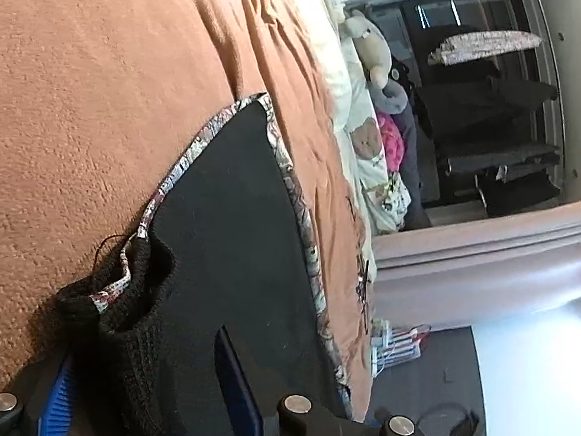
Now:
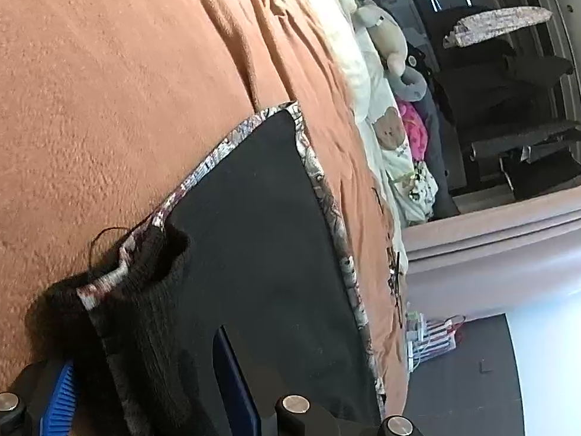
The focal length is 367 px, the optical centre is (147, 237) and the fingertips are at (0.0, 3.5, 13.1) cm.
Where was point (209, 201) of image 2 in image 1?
[186, 203]
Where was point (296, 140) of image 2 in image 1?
[267, 131]
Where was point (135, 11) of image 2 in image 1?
[137, 16]
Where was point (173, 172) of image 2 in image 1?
[160, 177]
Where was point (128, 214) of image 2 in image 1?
[125, 219]
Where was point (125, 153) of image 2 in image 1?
[123, 160]
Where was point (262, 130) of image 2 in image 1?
[234, 123]
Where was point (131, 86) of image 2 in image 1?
[130, 93]
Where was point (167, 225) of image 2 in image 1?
[151, 236]
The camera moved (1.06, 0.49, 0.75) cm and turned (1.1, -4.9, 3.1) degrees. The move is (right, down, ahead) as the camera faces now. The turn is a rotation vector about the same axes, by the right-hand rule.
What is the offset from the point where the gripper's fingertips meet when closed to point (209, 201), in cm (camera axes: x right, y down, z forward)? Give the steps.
Match in image 1: (186, 203)
Lens distortion: small
Without the rotation = (186, 203) rotated by (-1.1, 4.9, -3.1) degrees = (216, 207)
Disparity in x = 216 - 209 = 7 px, too small to triangulate
Depth by eye ≈ 18.4 cm
Right of the camera = (x - centre x) × depth / focal length = (209 - 147) × 18.4 / 367 = 3.1 cm
Down from the camera = (y - centre y) × depth / focal length = (201 - 237) × 18.4 / 367 = -1.8 cm
Offset = (right, down, depth) - fingertips = (3.1, -1.8, 18.4) - (0.0, 3.5, 13.1) = (3.1, -5.3, 5.3) cm
Would the fingertips close on that exact spot? no
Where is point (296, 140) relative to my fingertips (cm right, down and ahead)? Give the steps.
Match in image 1: (267, 131)
Lens distortion: too large to triangulate
Depth by eye ≈ 31.6 cm
Right of the camera ≈ 14.1 cm
Down from the camera ≈ -9.1 cm
Offset = (right, down, depth) - fingertips = (14.1, -9.1, 31.6) - (0.0, 3.5, 13.1) = (14.1, -12.6, 18.5) cm
Would the fingertips close on that exact spot? no
